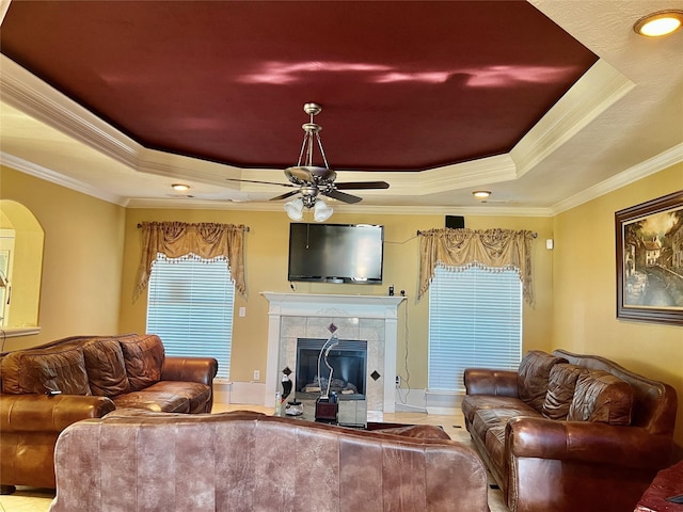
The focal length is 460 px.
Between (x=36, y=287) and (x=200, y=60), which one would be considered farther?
(x=36, y=287)

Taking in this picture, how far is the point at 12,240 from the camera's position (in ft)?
14.9

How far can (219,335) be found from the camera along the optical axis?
601 centimetres

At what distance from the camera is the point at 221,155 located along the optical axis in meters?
4.69

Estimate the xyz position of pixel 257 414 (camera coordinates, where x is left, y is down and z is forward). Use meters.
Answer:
(0.33, 0.63, 1.83)

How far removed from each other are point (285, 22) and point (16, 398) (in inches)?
118

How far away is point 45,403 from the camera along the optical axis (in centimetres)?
307

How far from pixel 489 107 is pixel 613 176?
1.67 meters

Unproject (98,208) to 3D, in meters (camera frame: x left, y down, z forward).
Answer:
(2.91, -0.57, 5.50)

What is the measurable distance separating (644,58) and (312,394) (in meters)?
4.03

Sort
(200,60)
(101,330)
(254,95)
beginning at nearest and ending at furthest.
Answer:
1. (200,60)
2. (254,95)
3. (101,330)

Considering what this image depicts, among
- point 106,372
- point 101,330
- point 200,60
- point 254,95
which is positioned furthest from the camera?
point 101,330

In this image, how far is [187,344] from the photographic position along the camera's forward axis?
602 centimetres

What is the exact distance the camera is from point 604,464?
111 inches

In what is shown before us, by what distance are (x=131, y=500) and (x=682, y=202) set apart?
384cm

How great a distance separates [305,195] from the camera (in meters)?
3.34

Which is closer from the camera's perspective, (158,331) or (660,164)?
(660,164)

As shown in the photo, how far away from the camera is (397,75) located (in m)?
2.79

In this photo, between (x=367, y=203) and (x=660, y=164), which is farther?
(x=367, y=203)

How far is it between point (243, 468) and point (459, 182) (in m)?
3.78

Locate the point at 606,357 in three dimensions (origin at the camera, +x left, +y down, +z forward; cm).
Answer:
(-247, 95, 427)

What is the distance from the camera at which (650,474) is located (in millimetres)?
2818

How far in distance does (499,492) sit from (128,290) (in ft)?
16.3
